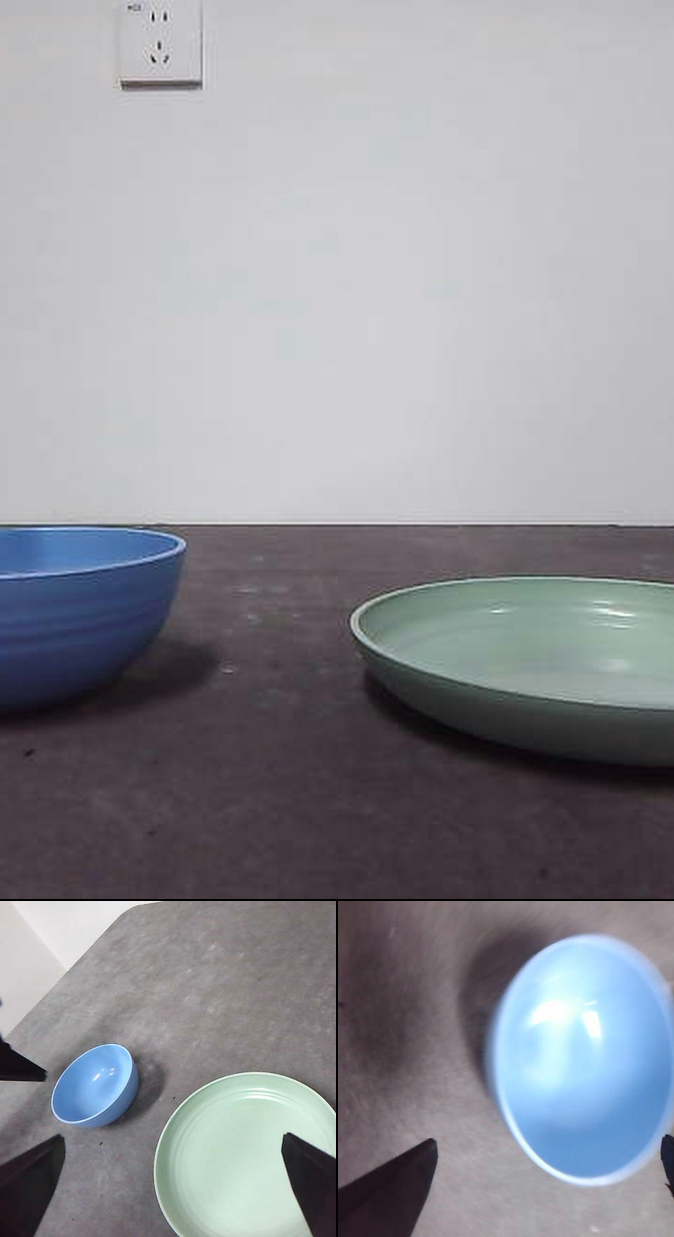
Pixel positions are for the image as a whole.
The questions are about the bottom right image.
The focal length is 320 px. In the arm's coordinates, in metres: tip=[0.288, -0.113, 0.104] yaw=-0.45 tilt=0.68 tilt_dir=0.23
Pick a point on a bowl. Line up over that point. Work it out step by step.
Bowl: pixel (587, 1058)
Going straight down, the gripper lands at: (512, 1133)
Error right in the picture ≈ 0.079 m
Error up in the picture ≈ 0.043 m
Picture right, in the arm's axes = (cos(yaw), sin(yaw)) = (cos(-0.45), sin(-0.45)) = (0.900, -0.435)
Picture up, in the arm's axes = (-sin(yaw), cos(yaw)) = (0.435, 0.900)
Move = error right × picture right + error up × picture up = 0.079 × (0.900, -0.435) + 0.043 × (0.435, 0.900) = (0.090, 0.004) m
Target = tip + move = (0.288, -0.113) + (0.090, 0.004) = (0.378, -0.109) m
Distance to move = √(0.090² + 0.004²) = 0.090 m
Lined up before the move (within 0.02 m)? 0.090 ≥ 0.02, so no
